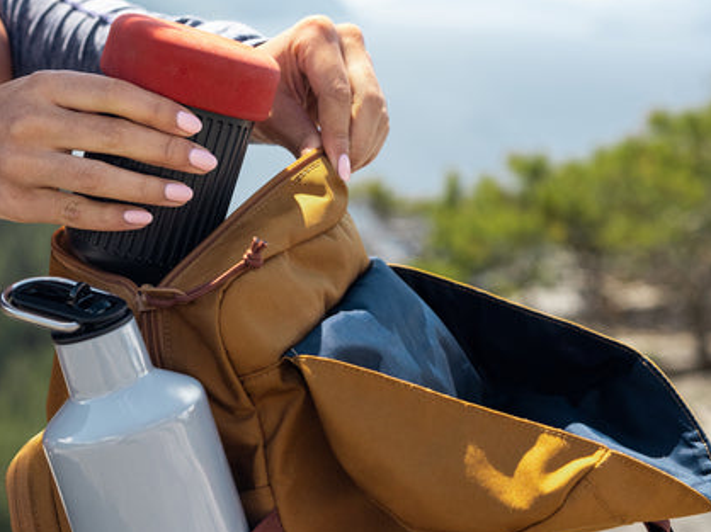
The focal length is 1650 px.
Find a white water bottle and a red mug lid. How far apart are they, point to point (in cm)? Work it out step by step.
White water bottle: pixel (131, 447), depth: about 92.7 cm
Red mug lid: pixel (191, 67), depth: about 94.7 cm
Difference in the image plane: about 22.0 cm
Depth difference = 94.7 - 92.7 = 2.0 cm
Straight-line distance = sqrt(difference in the image plane^2 + depth difference^2) = sqrt(22.0^2 + 2.0^2) = 22.1 cm
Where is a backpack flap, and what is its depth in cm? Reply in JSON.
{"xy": [497, 415], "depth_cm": 95.6}
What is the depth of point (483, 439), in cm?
95.3
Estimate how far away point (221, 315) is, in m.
0.968
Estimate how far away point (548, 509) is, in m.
0.934
